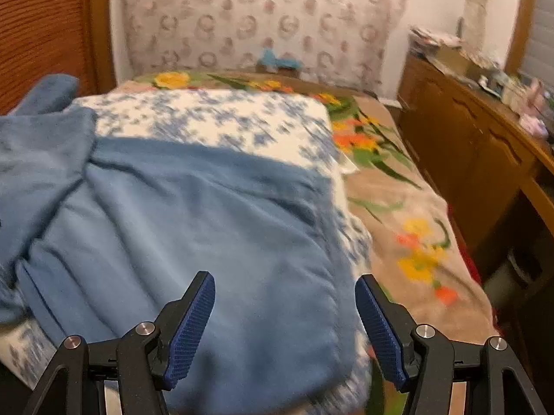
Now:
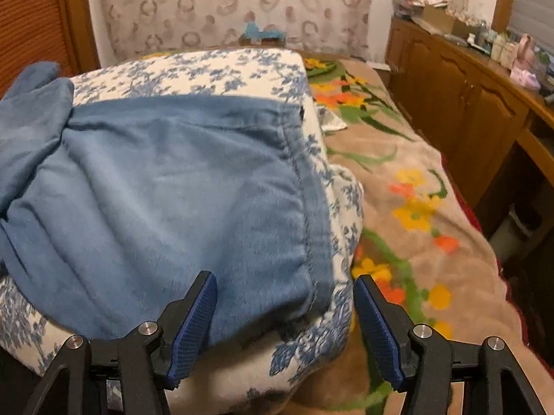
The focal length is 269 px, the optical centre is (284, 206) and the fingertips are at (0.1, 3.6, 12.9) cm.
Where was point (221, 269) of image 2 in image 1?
[263, 349]
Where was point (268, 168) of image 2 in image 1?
[304, 251]
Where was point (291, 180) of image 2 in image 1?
[325, 265]
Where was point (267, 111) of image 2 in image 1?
[300, 183]
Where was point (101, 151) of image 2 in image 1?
[131, 202]
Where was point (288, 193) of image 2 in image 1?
[322, 278]
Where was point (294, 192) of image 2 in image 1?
[327, 277]
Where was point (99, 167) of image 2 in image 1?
[131, 223]
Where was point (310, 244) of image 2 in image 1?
[340, 328]
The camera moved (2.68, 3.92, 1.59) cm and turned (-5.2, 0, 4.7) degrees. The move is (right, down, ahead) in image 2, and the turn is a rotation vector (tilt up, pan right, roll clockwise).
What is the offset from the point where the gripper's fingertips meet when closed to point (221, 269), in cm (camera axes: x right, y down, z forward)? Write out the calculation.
Match in image 1: (263, 349)
Lens distortion: noticeable, but triangulation still works here
With the camera's turn undone = (263, 349) rotated by (5.2, 0, -4.7) degrees = (274, 320)
Disparity in x = 274 - 221 = 53 px
Pixels from centre = 274 - 284 = -10 px
Depth = (focal length * move right - pixels from centre * move ahead) / disparity = (269 * 2.68 - (-10) * 1.59) / 53 = (720.92 - (-15.9)) / 53 = 736.82 / 53 = 13.9 cm
Right of the camera ~ -3.4 cm
Down from the camera ~ 3.4 cm
Offset = (right, down, depth) - fingertips = (-3.4, 3.4, 13.9) - (0.1, 3.6, 12.9) = (-3.5, -0.2, 1.0) cm
Would the fingertips close on that exact spot? maybe
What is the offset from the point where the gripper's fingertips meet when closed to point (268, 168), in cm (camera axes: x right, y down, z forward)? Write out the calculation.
Match in image 1: (304, 251)
Lens distortion: small
With the camera's turn undone = (304, 251) rotated by (5.2, 0, -4.7) degrees = (306, 224)
Disparity in y = 224 - 168 = 56 px
Pixels from centre = 224 - 206 = 18 px
Depth = (focal length * move down - pixels from centre * move ahead) / disparity = (269 * 3.92 - 18 * 1.59) / 56 = (1054.48 - 28.62) / 56 = 1025.86 / 56 = 18.3 cm
Right of the camera = (x - centre x) * depth / focal length = (268 - 284) * 18.3 / 269 = -1.1 cm
Down from the camera = (y - centre y) * depth / focal length = (168 - 206) * 18.3 / 269 = -2.6 cm
Offset = (right, down, depth) - fingertips = (-1.1, -2.6, 18.3) - (0.1, 3.6, 12.9) = (-1.2, -6.2, 5.4) cm
Would the fingertips close on that exact spot? no
